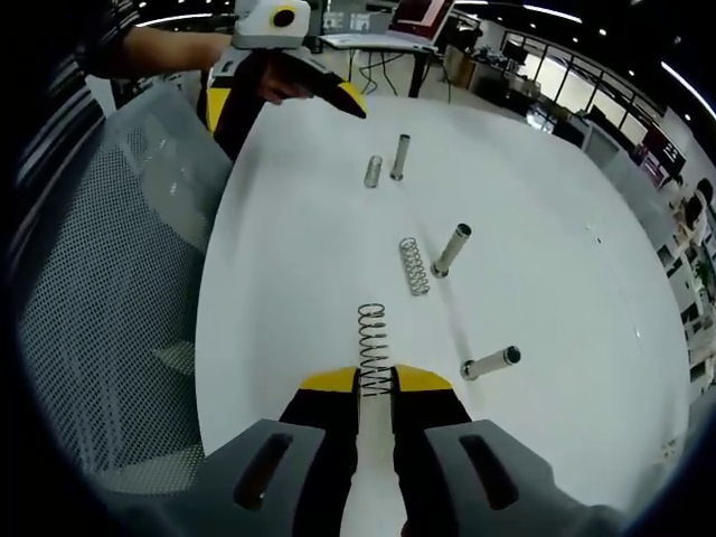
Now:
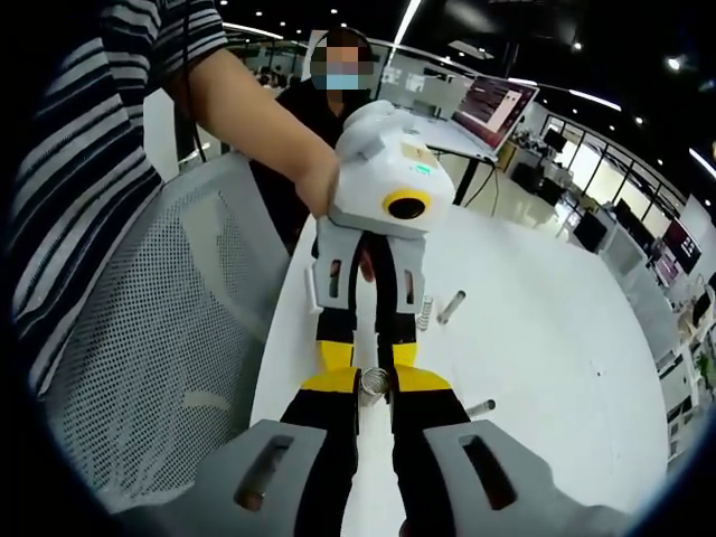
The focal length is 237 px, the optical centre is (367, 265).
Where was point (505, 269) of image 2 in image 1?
[465, 139]
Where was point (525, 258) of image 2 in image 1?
[488, 134]
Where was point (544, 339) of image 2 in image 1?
[524, 197]
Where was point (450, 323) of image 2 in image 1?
[406, 180]
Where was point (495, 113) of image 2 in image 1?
[427, 11]
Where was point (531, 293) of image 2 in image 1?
[500, 159]
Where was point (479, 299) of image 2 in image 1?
[437, 160]
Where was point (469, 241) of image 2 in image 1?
[421, 120]
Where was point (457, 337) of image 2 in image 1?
[416, 191]
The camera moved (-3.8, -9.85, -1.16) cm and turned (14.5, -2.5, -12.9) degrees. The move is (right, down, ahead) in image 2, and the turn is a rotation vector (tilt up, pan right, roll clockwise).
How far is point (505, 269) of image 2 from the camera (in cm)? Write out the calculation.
Match in image 1: (465, 139)
Lens distortion: too large to triangulate
Estimated depth ≈ 43.0 cm
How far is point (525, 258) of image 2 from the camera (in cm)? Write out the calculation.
Match in image 1: (488, 134)
Lens distortion: too large to triangulate
Estimated depth ≈ 48.2 cm
